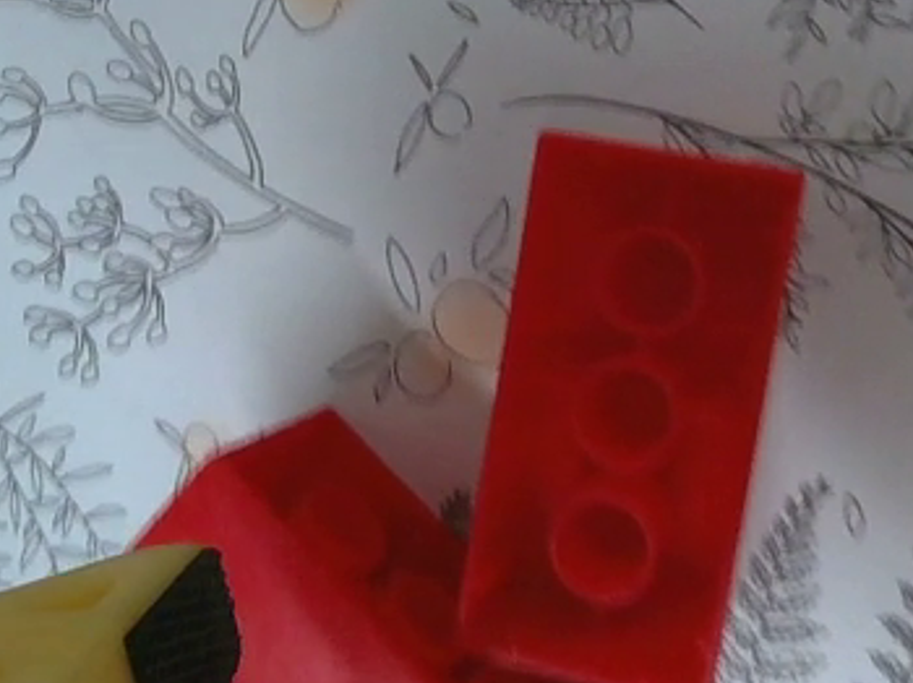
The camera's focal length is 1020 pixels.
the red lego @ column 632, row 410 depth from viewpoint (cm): 11.9
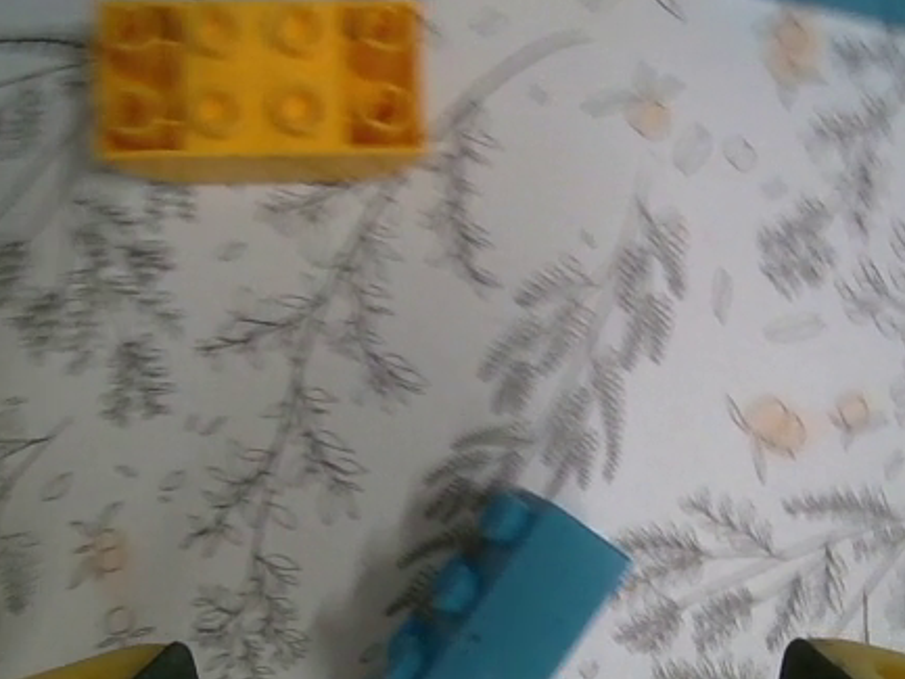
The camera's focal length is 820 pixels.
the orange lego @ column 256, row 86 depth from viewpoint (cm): 15.8
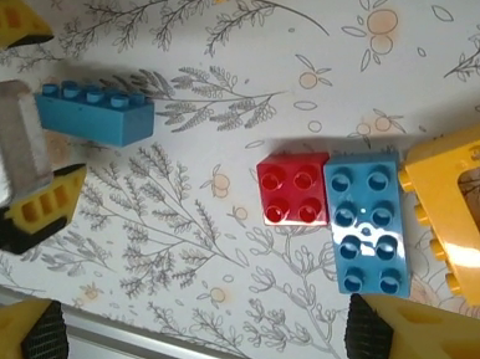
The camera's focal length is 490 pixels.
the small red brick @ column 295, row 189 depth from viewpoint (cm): 23.2
